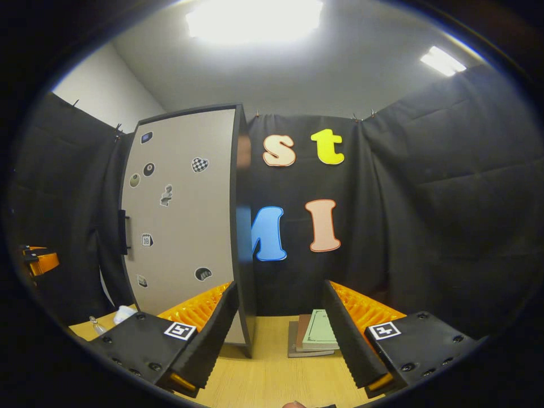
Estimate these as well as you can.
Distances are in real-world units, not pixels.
Between the point at column 267, row 129 and the point at column 433, row 243, what's the distance? Round it. 111 centimetres
In the actual world, the point at column 375, row 281 is how far from the point at column 202, row 221? Round it. 88 centimetres
Would you say the point at column 202, row 221 sits under 40 centimetres away from the camera? Return a boolean. false
what is distance of the point at column 401, row 189 to the camera
Round it. 75 centimetres
Depth estimate for the point at column 433, row 243, please. Round it. 53 centimetres
Does the point at column 204, row 123 or the point at column 359, row 252 sit farther from the camera? the point at column 359, row 252
the depth at the point at column 267, row 129? Round it. 98 centimetres
depth of the point at column 375, row 281
Round it. 75 centimetres
